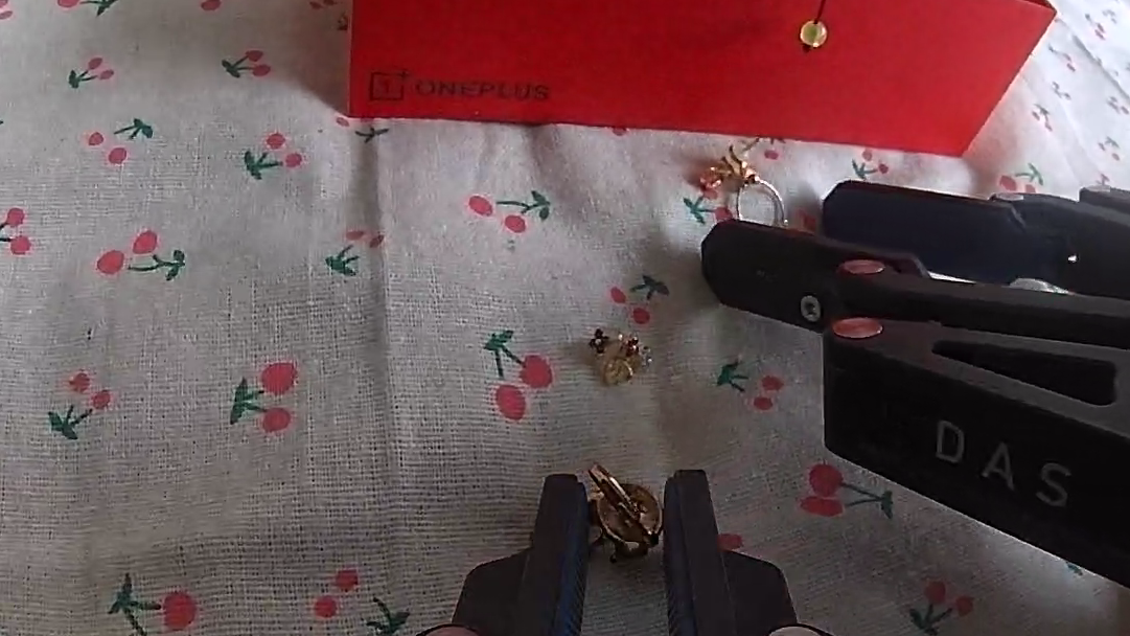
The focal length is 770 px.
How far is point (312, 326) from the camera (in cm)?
12.9
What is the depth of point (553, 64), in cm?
16.7
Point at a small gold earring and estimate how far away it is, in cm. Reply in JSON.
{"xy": [624, 516], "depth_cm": 12.2}
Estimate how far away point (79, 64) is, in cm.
14.4
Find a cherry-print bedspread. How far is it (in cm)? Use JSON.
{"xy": [112, 419], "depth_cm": 10.7}
